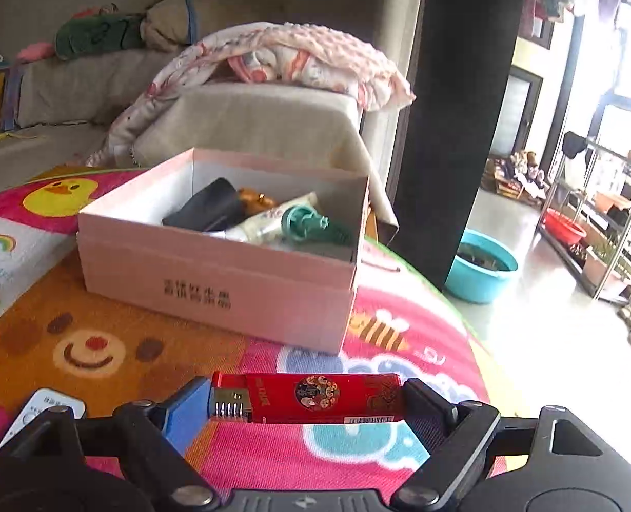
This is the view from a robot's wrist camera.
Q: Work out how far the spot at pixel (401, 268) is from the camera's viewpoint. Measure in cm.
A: 37.9
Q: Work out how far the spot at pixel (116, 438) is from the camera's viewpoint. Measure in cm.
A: 7.5
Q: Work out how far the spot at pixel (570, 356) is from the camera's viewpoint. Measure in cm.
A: 121.0
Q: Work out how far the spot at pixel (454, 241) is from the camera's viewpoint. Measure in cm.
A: 113.9
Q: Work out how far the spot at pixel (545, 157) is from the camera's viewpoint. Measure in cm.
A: 314.0
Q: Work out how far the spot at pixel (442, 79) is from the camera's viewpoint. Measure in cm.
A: 87.6
